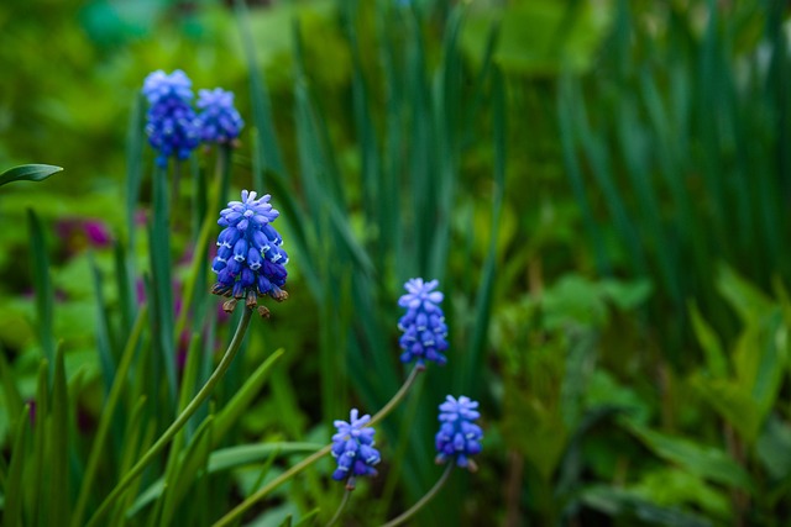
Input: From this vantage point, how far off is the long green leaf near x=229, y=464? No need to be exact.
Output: It's about 57 cm away.
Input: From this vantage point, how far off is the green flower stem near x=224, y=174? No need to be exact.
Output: It's about 60 cm away.
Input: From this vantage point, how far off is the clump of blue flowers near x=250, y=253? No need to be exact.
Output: It's about 44 cm away.
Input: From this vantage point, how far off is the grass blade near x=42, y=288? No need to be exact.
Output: It's about 59 cm away.
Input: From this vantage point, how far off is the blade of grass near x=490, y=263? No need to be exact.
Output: It's about 65 cm away.
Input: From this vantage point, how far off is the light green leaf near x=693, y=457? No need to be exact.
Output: It's about 65 cm away.
